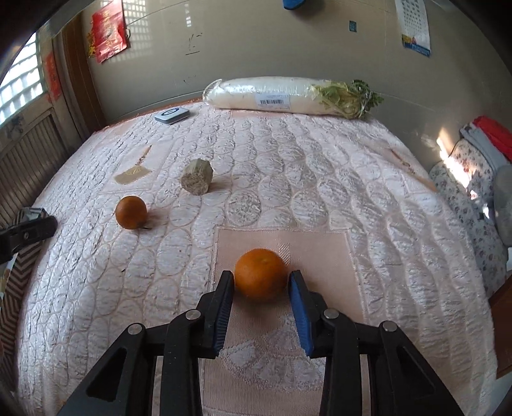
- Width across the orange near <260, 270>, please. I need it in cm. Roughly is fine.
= 3
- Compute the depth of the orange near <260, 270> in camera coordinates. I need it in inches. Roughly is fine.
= 4
